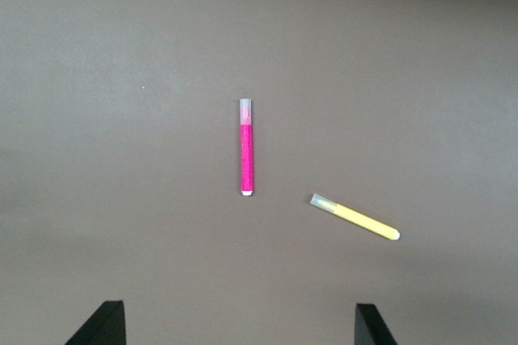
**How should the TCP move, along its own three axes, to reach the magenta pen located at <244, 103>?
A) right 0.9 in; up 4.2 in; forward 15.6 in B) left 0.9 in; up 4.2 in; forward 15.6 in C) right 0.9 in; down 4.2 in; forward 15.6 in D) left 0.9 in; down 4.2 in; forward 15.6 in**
B) left 0.9 in; up 4.2 in; forward 15.6 in

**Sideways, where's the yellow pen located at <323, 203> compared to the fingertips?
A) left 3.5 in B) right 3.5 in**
B) right 3.5 in

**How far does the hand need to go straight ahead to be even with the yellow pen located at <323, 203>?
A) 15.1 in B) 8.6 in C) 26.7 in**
A) 15.1 in

